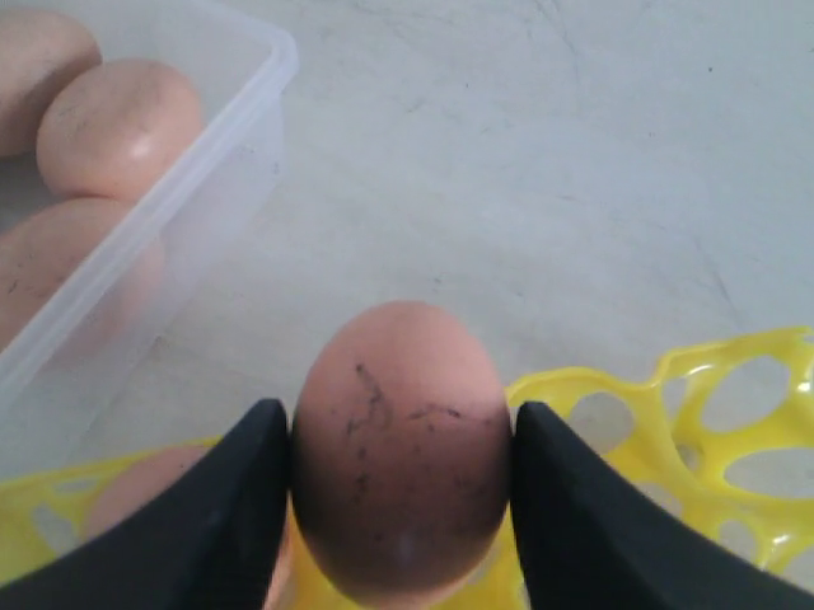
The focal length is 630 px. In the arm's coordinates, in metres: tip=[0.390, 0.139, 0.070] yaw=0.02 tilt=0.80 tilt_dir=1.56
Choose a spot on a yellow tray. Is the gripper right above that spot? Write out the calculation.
Yellow tray: pixel (43, 507)
Spot straight below the gripper: (401, 444)
Error right in the image ≈ -0.091 m
Error up in the image ≈ -0.007 m
Image right, in the arm's axes = (cos(yaw), sin(yaw)) = (cos(0.02), sin(0.02)) = (1.000, 0.020)
Image up, in the arm's axes = (-sin(yaw), cos(yaw)) = (-0.020, 1.000)
Move = error right × image right + error up × image up = -0.091 × (1.000, 0.020) + (-0.007) × (-0.020, 1.000) = (-0.091, -0.009) m
New position = tip + move = (0.390, 0.139) + (-0.091, -0.009) = (0.299, 0.130) m
Distance to move = √((-0.091)² + (-0.009)²) = 0.091 m
Lined up (within 0.02 m)? 0.091 ≥ 0.02, so no
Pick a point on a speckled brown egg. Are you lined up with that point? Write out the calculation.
Speckled brown egg: pixel (125, 120)
Spot straight below the gripper: (401, 444)
Error right in the image ≈ -0.083 m
Error up in the image ≈ 0.101 m
Image right, in the arm's axes = (cos(yaw), sin(yaw)) = (cos(0.02), sin(0.02)) = (1.000, 0.020)
Image up, in the arm's axes = (-sin(yaw), cos(yaw)) = (-0.020, 1.000)
Move = error right × image right + error up × image up = -0.083 × (1.000, 0.020) + 0.101 × (-0.020, 1.000) = (-0.085, 0.099) m
New position = tip + move = (0.390, 0.139) + (-0.085, 0.099) = (0.305, 0.238) m
Distance to move = √((-0.085)² + 0.099²) = 0.130 m
Lined up (within 0.02 m)? 0.130 ≥ 0.02, so no
